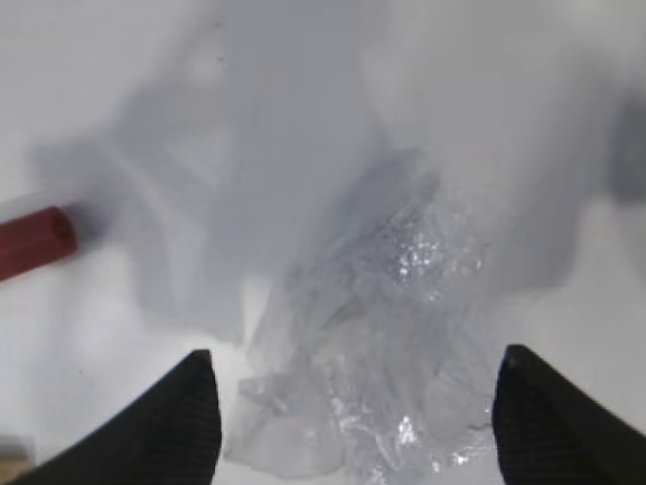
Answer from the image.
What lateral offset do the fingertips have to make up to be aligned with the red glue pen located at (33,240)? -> 6.9 cm to the left
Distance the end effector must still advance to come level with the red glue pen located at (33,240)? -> about 1.2 cm
